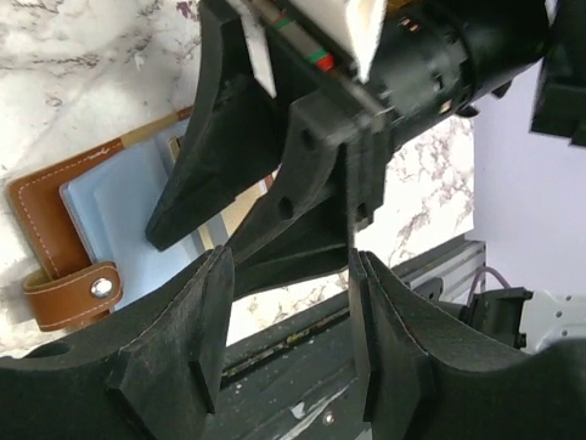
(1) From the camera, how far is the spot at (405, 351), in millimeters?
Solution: 74 millimeters
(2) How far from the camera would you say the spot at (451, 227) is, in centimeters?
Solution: 67.7 centimeters
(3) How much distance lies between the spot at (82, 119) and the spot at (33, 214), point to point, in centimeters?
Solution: 5.1 centimeters
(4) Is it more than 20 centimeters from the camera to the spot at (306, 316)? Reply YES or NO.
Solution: YES
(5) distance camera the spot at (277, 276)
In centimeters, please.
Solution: 22.6 centimeters
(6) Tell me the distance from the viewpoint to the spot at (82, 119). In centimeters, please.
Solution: 22.6 centimeters
